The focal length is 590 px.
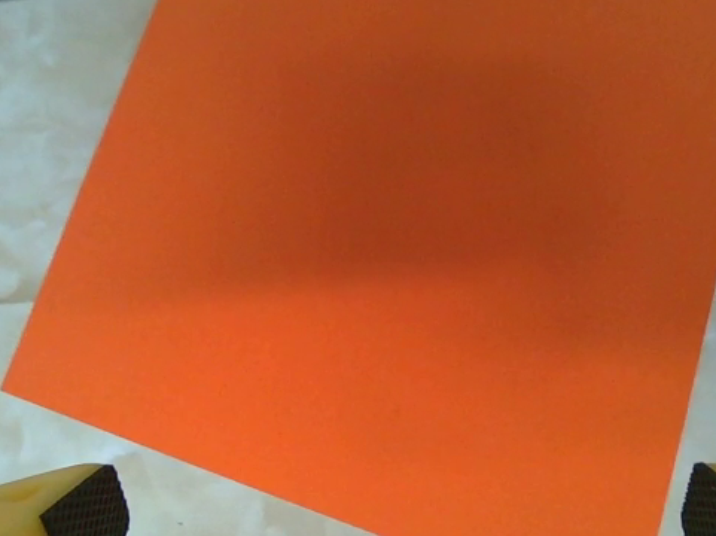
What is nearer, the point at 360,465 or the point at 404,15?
the point at 360,465

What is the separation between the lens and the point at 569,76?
0.564 ft

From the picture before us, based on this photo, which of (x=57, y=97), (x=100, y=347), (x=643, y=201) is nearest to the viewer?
(x=643, y=201)

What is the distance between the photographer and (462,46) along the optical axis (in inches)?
7.15

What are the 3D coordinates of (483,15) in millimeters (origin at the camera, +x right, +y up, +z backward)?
(40, 80, -182)

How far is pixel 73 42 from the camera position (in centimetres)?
21.5

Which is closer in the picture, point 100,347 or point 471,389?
point 471,389

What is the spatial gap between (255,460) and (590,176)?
126mm

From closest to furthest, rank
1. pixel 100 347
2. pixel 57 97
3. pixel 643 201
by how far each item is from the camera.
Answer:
pixel 643 201
pixel 100 347
pixel 57 97

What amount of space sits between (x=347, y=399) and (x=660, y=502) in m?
0.087

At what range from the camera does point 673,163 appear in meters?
0.160

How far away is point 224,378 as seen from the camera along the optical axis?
17.7cm

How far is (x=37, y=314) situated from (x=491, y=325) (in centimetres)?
14.4

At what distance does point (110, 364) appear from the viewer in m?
0.186

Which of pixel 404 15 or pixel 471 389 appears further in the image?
pixel 404 15

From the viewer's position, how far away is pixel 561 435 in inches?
6.00

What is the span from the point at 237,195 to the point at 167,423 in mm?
72

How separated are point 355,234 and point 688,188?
3.79 inches

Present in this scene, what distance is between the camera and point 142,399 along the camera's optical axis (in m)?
0.181

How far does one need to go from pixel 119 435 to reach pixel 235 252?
0.065 metres

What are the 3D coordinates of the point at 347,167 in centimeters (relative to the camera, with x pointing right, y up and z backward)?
(-0.3, 3.1, -18.2)

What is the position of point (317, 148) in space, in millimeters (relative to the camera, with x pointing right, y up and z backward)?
(-12, 38, -185)

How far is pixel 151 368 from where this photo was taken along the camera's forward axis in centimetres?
18.3
